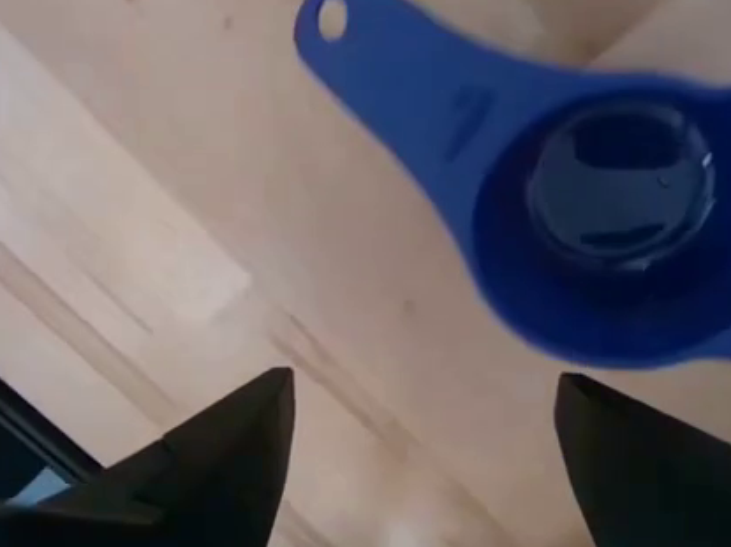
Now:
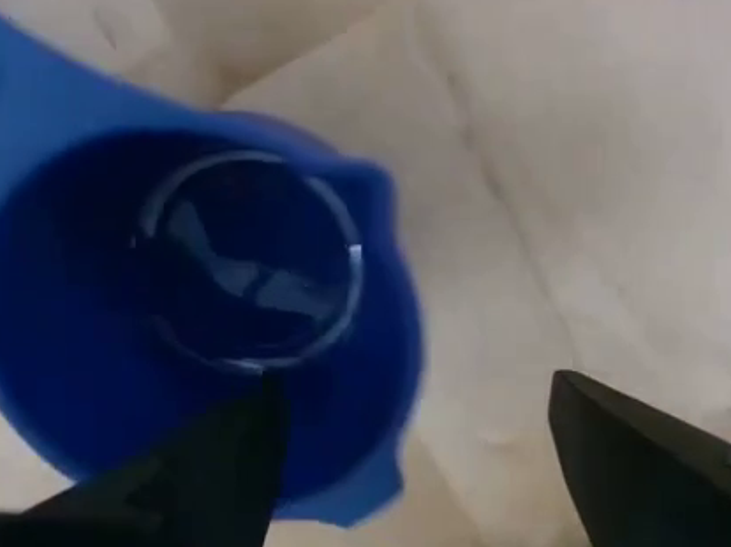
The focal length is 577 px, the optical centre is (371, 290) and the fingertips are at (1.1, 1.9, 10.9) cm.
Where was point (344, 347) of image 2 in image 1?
[708, 234]
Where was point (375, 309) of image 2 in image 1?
out of view
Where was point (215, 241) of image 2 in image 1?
[593, 169]
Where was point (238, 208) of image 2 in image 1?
[610, 141]
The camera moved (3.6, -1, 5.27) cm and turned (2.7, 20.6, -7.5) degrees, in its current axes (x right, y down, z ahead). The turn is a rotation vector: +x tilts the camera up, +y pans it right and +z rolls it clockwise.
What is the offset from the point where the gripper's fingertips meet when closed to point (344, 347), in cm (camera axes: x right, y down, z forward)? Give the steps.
Same point in image 1: (708, 234)
Lens distortion: small
Corrected for the turn = (708, 234) rotated by (-2.7, -20.6, 7.5) degrees = (472, 293)
Shift in x = 472 − 344 = 128 px
Pixels from centre = 472 − 371 = 101 px
Depth = (focal length × move right − pixels from centre × move ahead) / shift = (577 × 3.6 − 101 × 5.27) / 128 = (2077.2 − 532.27) / 128 = 1544.93 / 128 = 12.1 cm
Right of the camera = (x − centre x) × depth / focal length = (344 − 371) × 12.1 / 577 = -0.6 cm
Down from the camera = (y − centre y) × depth / focal length = (347 − 290) × 12.1 / 577 = 1.2 cm
Offset = (right, down, depth) − fingertips = (-0.6, 1.2, 12.1) − (1.1, 1.9, 10.9) = (-1.7, -0.7, 1.2) cm
Is that point where the fingertips would close? maybe
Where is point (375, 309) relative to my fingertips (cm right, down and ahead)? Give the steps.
Same point in image 1: out of view, so can't triangulate
Depth ≈ 11.1 cm
Right of the camera = (x − centre x) × depth / focal length = (375 − 371) × 11.1 / 577 = 0.1 cm
Down from the camera = (y − centre y) × depth / focal length = (309 − 290) × 11.1 / 577 = 0.4 cm
Offset = (right, down, depth) − fingertips = (0.1, 0.4, 11.1) − (1.1, 1.9, 10.9) = (-1.0, -1.5, 0.2) cm
Is that point where the fingertips would close? maybe
